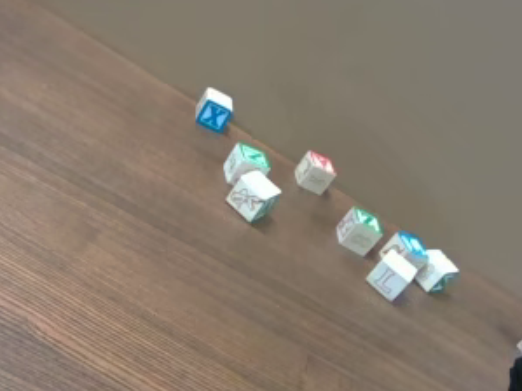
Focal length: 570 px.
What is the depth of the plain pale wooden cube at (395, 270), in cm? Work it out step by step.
Actual size: about 3.8 cm
Edges: (379, 290), (406, 258)
Size in pixels = sqrt((406 - 379)^2 + (290 - 258)^2) = 42 px
Depth = focal length * actual size / size in pixels = 570 * 3.8 / 42 = 51.6 cm
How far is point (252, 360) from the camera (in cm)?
35.8
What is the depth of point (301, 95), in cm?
61.7
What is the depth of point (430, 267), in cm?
55.6
